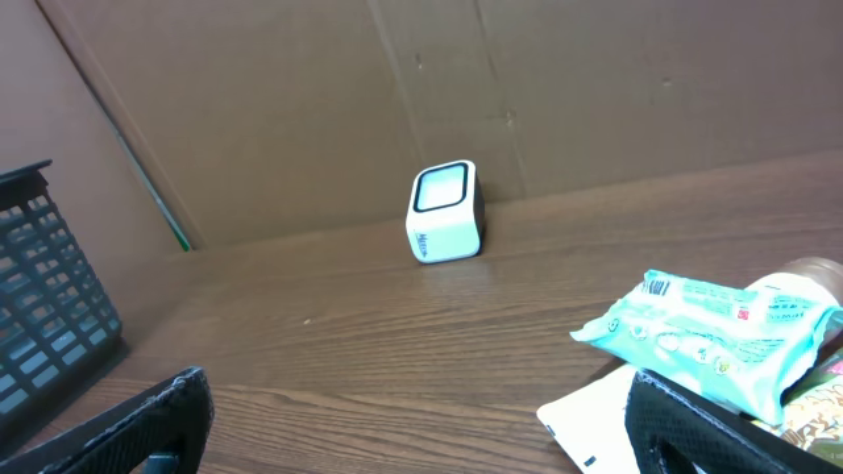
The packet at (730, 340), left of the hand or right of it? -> Pretty sure it's right.
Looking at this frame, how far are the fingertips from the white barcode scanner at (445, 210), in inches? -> Estimated at 17.5 inches.
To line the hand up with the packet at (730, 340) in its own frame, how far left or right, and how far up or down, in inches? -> To center the packet at (730, 340) on the tool axis, the gripper moves 6.7 inches to the right and 3.0 inches down.
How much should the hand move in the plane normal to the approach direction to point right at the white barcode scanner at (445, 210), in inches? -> The gripper should go 1.3 inches to the right and 4.8 inches down.
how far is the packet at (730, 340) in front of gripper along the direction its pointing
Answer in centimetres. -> 11.5 centimetres.
